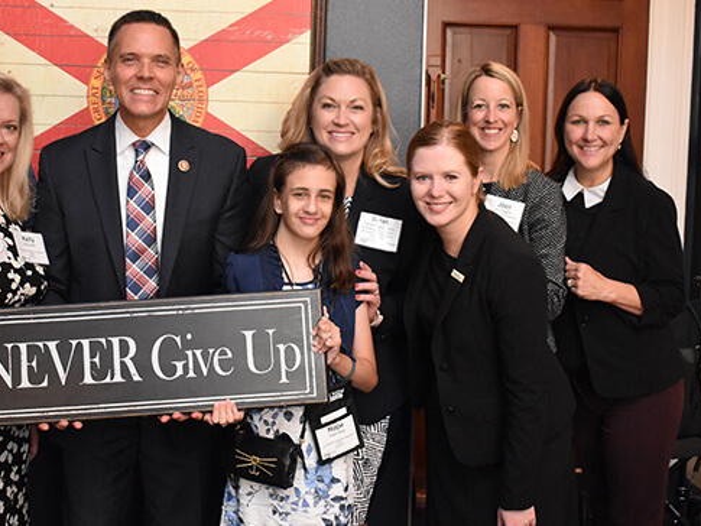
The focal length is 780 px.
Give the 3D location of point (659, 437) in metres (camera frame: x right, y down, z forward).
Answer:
(0.94, 0.53, 2.47)

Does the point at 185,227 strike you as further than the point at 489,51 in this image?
No

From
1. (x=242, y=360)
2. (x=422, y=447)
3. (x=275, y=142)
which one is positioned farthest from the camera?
(x=422, y=447)

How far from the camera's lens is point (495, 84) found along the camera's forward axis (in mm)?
2464

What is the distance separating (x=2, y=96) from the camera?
199 centimetres

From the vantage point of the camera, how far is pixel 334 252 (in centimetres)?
214

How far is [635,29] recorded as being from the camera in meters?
3.85

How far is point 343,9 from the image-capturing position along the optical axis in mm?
2807

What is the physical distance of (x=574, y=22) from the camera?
378 centimetres

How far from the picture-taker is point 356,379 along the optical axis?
6.91 ft

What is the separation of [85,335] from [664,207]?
176cm

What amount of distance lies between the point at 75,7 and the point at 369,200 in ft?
4.24

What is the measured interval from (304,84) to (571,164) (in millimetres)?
921

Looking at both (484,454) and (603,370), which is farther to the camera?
(603,370)

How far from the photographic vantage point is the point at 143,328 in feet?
6.06

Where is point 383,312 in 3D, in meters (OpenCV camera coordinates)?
(0.10, 0.15, 2.34)

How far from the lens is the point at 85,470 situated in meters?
2.09

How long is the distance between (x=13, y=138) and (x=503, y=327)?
1.36m

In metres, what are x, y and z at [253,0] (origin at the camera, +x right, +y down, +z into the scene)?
(-0.35, -0.95, 2.79)

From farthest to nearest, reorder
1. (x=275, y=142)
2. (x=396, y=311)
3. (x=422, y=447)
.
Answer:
(x=422, y=447) → (x=275, y=142) → (x=396, y=311)

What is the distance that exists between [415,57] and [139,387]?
1.62 m

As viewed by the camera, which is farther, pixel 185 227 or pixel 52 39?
pixel 52 39

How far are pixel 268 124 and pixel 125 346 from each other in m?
1.25
